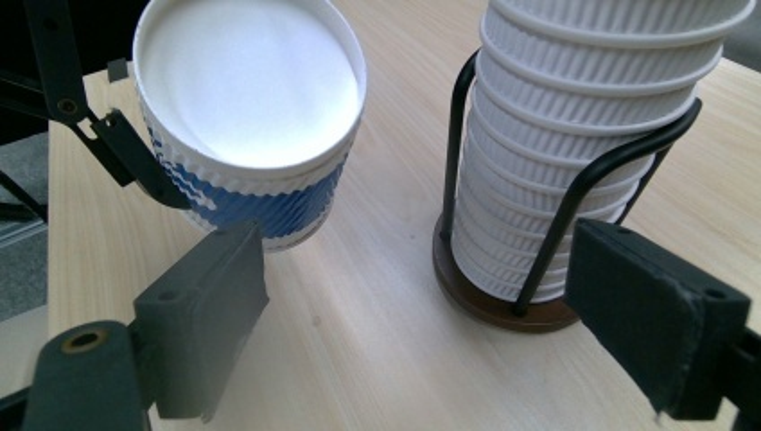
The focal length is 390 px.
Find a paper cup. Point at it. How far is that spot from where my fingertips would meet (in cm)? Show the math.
Where the fingertips would meet: pixel (410, 237), depth ≈ 11.2 cm
Paper cup: pixel (252, 69), depth ≈ 10.7 cm
Forward = object depth - fingertip depth = 10.7 - 11.2 = -0.5 cm
Right of the fingertips ≈ -4.4 cm
Down from the fingertips ≈ -4.7 cm
Total distance = sqrt(forward^2 + right^2 + down^2) = sqrt((-0.5)^2 + (-4.4)^2 + (-4.7)^2) = 6.5 cm
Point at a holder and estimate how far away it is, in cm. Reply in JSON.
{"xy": [521, 316], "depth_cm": 21.6}
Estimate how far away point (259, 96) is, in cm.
10.6
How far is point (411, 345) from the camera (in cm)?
22.3
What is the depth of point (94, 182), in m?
0.33
